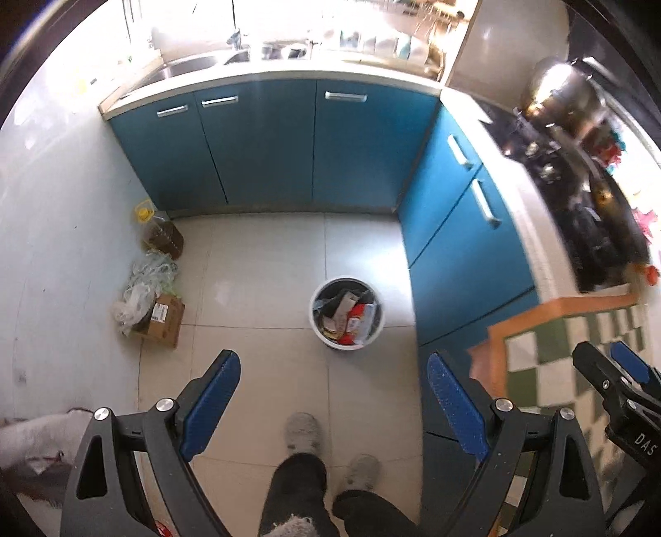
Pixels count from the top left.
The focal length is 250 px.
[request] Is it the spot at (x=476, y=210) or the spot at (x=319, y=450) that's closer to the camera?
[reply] The spot at (x=476, y=210).
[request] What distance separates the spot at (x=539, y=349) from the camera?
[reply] 11.6 in.
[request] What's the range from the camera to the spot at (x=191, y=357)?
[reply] 34.1 in.
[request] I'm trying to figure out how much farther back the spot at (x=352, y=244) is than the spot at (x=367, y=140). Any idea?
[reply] 13.8 in.
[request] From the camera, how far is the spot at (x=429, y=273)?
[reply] 32.2 in.
